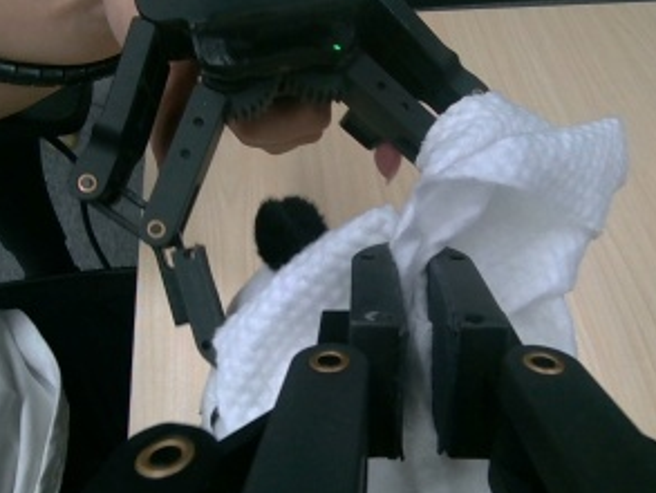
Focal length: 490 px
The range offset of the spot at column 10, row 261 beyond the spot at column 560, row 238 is 40 inches.
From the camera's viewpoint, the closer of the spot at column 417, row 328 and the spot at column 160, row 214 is the spot at column 417, row 328.
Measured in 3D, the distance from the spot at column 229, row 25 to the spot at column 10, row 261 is 46 inches.
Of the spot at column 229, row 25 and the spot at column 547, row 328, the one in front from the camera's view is the spot at column 547, row 328.
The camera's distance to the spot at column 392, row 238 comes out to 4 inches.
